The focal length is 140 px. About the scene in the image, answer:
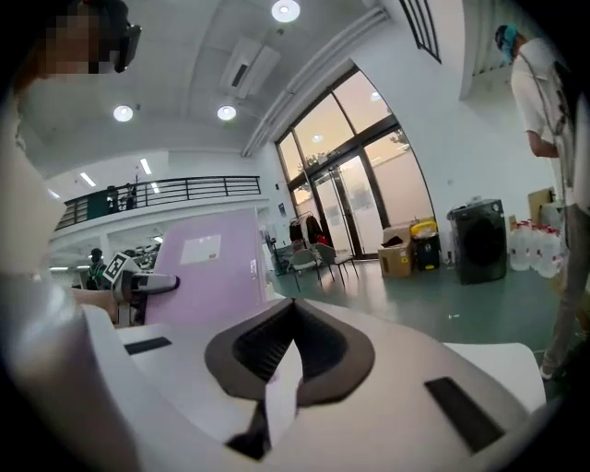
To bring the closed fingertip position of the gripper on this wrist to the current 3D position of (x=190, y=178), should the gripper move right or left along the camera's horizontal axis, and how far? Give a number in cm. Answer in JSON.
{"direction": "left", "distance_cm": 331.2}

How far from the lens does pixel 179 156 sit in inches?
140.38

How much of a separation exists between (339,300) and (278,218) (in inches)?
135.79

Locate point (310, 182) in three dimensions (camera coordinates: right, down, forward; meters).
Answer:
(0.422, -1.353, 3.769)

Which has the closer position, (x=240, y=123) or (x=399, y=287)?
(x=399, y=287)

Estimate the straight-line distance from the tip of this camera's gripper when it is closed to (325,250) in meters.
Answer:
2.20

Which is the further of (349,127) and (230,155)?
(230,155)

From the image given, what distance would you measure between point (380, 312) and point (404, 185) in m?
2.30

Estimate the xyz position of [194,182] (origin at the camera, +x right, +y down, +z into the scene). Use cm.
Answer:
(-320.1, -151.5, 377.0)

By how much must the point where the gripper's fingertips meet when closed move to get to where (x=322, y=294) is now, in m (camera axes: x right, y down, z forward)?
(0.462, 1.028, 2.090)

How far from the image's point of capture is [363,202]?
286.6cm

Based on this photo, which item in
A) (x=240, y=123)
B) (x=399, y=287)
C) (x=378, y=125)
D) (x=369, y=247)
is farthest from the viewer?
(x=240, y=123)

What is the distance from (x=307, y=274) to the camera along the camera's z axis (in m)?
3.43

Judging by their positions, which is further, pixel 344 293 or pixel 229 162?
pixel 229 162

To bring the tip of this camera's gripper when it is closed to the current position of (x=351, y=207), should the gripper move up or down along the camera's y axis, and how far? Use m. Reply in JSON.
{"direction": "up", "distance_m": 0.578}

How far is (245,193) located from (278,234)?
195.6 centimetres

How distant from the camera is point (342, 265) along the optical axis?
3267 mm

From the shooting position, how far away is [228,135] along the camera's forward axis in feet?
14.91

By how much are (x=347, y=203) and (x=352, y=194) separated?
0.840 feet

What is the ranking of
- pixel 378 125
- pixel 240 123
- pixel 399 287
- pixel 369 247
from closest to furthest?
pixel 399 287, pixel 378 125, pixel 369 247, pixel 240 123

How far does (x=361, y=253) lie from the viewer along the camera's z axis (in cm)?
311.2

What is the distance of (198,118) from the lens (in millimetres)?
3384

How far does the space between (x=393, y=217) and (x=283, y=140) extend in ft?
13.65

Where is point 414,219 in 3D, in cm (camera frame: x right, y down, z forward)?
(225.6, -19.8, 216.1)

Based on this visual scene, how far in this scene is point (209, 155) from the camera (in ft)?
13.87

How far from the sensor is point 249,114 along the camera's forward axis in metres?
4.00

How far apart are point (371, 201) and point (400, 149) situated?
1.20 meters
